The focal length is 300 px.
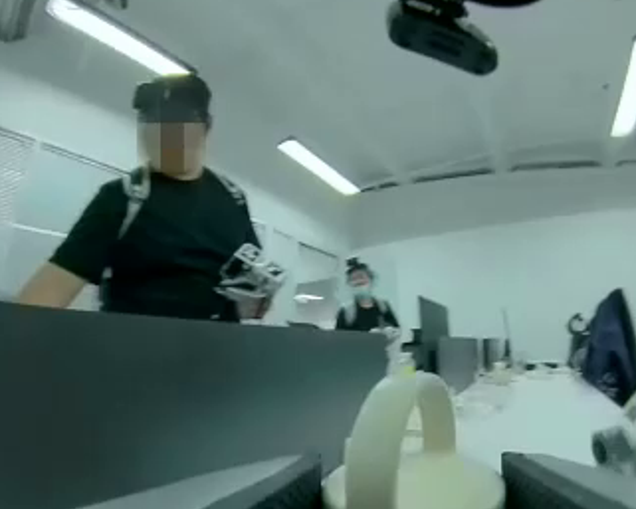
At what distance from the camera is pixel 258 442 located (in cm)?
34.9

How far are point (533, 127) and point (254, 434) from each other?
405.3 centimetres

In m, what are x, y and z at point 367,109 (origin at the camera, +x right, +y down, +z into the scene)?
(0.494, -1.667, 3.335)

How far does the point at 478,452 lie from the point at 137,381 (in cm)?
52.7

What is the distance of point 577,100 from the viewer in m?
2.281

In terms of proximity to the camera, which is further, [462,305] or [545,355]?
[462,305]

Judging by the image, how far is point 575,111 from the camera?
2.442 metres

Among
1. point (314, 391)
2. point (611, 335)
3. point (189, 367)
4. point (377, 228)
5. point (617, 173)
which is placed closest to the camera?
point (189, 367)

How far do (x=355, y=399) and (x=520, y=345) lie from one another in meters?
3.286

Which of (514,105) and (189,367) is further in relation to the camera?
(514,105)

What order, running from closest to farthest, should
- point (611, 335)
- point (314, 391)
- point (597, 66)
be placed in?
1. point (314, 391)
2. point (611, 335)
3. point (597, 66)

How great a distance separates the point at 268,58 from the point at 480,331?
12.227ft

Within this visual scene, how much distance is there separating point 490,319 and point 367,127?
2769 millimetres

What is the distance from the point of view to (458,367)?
1079mm

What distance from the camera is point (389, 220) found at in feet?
14.176

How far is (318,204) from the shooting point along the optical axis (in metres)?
4.263

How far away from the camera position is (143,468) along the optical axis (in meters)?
0.246

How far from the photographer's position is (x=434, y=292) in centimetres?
361.7

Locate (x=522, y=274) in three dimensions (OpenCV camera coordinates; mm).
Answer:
(2392, 157, 2989)

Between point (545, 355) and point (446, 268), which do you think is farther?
point (446, 268)

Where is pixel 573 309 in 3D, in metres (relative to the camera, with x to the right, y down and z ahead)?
(2.846, 0.527, 2.510)

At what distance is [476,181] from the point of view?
3.657 metres

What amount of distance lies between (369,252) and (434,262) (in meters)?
1.020
